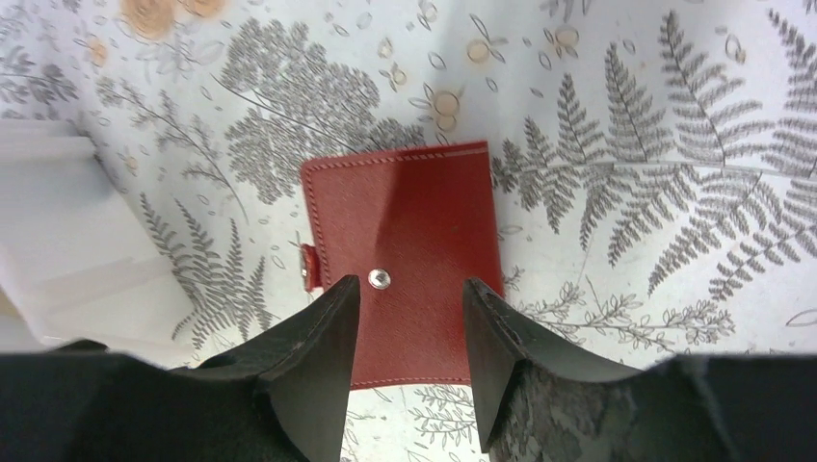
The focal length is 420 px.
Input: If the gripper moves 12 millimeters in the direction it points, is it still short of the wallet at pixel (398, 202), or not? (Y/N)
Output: Y
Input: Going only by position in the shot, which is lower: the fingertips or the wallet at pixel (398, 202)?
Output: the fingertips
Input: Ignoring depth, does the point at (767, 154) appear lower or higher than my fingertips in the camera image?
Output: higher
